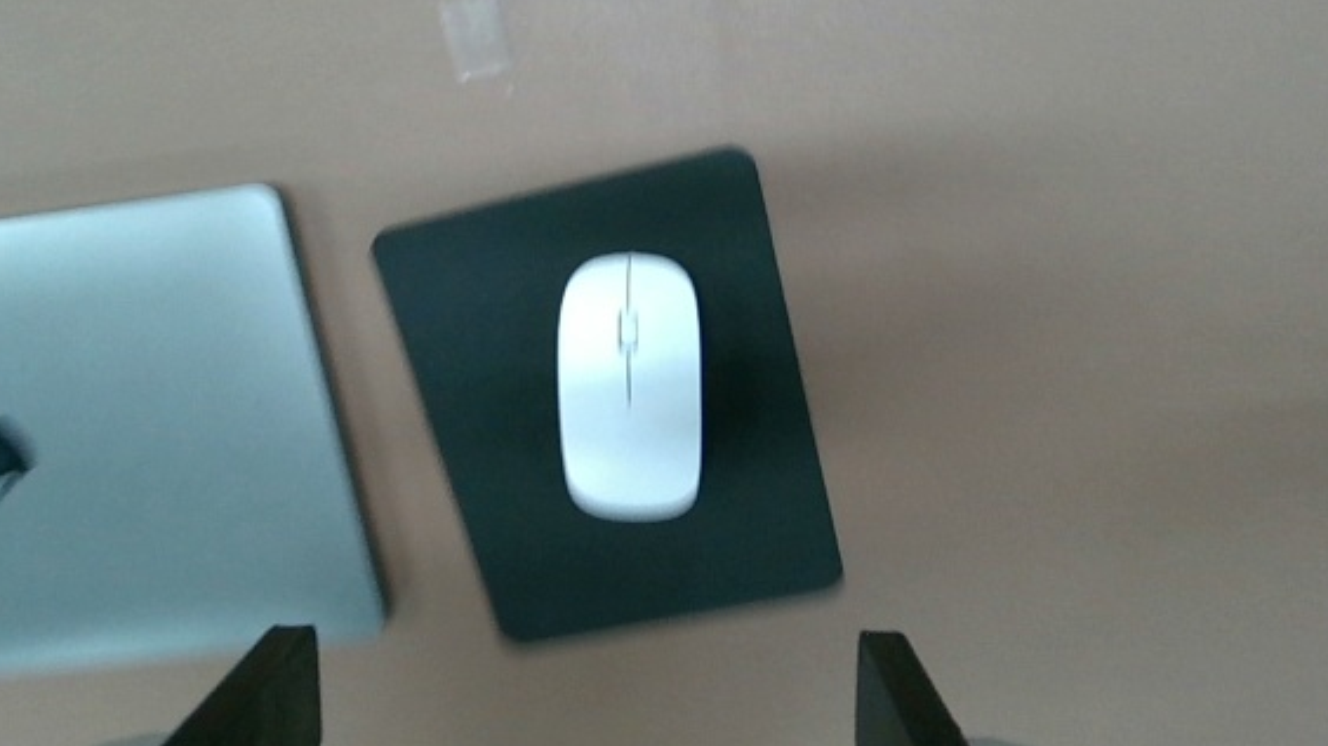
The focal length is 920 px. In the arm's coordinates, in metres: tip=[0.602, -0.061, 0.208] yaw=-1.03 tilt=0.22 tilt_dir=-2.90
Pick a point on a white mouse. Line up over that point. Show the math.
White mouse: pixel (627, 321)
Going straight down, the gripper lands at: (655, 304)
Offset right in the picture ≈ -0.011 m
Offset up in the picture ≈ -0.006 m
Picture right, in the arm's axes = (cos(yaw), sin(yaw)) = (cos(-1.03), sin(-1.03)) = (0.515, -0.857)
Picture up, in the arm's axes = (-sin(yaw), cos(yaw)) = (0.857, 0.515)
Move = offset right × picture right + offset up × picture up = -0.011 × (0.515, -0.857) + (-0.006) × (0.857, 0.515) = (-0.011, 0.006) m
New position = tip + move = (0.602, -0.061) + (-0.011, 0.006) = (0.591, -0.055) m
Distance to move = √((-0.011)² + 0.006²) = 0.013 m
Already lined up (within 0.02 m)? 0.013 < 0.02, so yes
